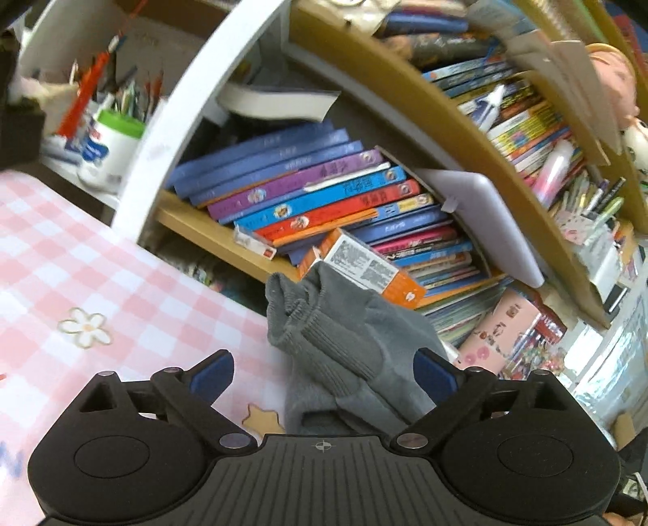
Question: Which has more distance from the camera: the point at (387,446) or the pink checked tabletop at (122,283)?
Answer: The pink checked tabletop at (122,283)

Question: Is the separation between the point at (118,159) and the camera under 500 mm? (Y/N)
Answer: Y

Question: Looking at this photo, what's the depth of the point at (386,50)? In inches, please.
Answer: 9.9 in

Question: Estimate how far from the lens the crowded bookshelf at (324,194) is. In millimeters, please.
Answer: 365 mm

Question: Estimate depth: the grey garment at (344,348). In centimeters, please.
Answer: 16.6 cm

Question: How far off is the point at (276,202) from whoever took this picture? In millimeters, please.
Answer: 359 mm

